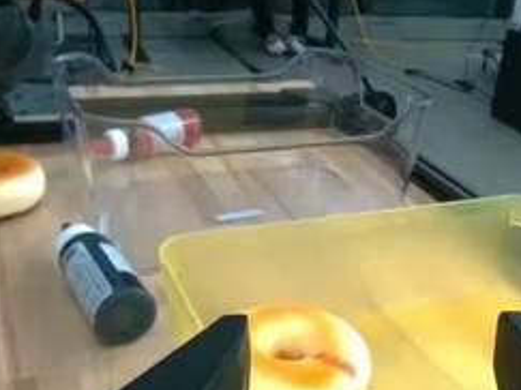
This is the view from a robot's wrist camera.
Any idea how wide the small dark bottle is? In millimetres, please. Tell me briefly. I'd estimate 34 mm.
What's the 3D distance the donut at 309,352 to the small dark bottle at 114,298? In millimetres, please. Tell me briefly. It's about 108 mm.
I want to know how far the small dark bottle is from the camera. In millimetres, please. Tell me briefly. That's 372 mm.
